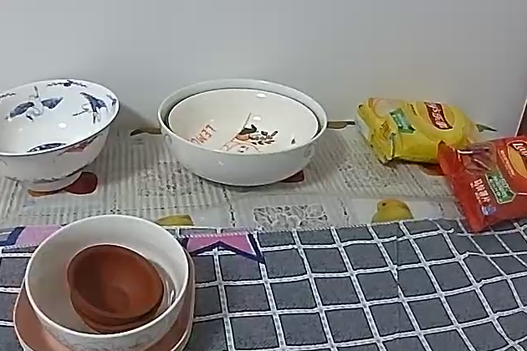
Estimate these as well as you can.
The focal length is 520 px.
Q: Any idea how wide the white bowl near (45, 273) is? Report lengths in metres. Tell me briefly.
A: Width-wise, the white bowl near (45, 273) comes in at 0.122 metres.
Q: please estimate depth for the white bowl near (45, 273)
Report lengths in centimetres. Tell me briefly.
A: The white bowl near (45, 273) sits 38.2 centimetres from the camera.
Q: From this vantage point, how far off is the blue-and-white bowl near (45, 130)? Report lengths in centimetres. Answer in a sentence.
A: In this image, the depth of the blue-and-white bowl near (45, 130) is roughly 62.4 centimetres.
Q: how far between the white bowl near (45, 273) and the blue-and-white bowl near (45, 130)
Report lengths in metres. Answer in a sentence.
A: The 3D distance between the white bowl near (45, 273) and the blue-and-white bowl near (45, 130) comes to 0.306 metres.
